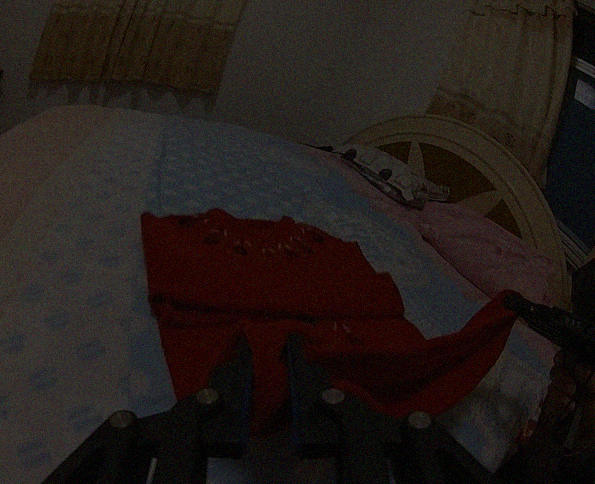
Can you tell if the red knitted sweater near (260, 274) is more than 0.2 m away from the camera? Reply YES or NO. YES
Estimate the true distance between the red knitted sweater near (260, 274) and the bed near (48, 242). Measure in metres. 0.32 m
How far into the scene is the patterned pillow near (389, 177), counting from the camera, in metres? 1.27 m
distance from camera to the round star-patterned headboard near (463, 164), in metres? 1.25 m
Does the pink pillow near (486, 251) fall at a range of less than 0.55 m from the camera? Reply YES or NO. NO
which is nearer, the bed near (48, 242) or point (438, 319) the bed near (48, 242)
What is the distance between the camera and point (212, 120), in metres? 2.05 m
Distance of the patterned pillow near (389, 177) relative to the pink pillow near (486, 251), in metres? 0.62 m
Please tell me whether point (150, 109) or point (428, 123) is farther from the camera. point (150, 109)
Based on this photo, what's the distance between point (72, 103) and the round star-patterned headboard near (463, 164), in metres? 2.60 m
